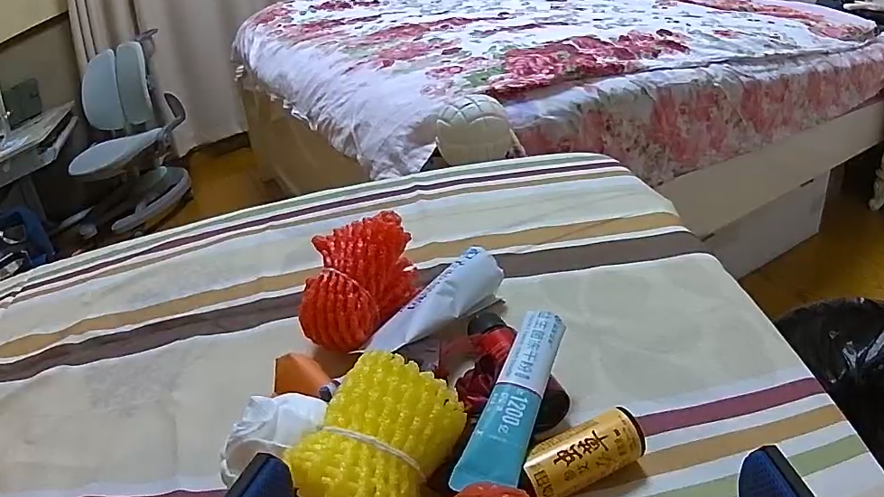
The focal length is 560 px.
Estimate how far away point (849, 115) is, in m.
1.299
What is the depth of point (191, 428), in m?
0.247
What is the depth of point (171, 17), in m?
2.020
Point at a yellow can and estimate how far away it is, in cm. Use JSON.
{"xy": [583, 454], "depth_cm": 20.2}
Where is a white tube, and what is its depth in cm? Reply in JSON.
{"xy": [447, 295], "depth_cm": 27.5}
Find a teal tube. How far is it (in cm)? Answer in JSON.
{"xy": [511, 411], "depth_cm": 20.8}
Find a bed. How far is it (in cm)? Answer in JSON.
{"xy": [552, 60], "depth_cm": 78.9}
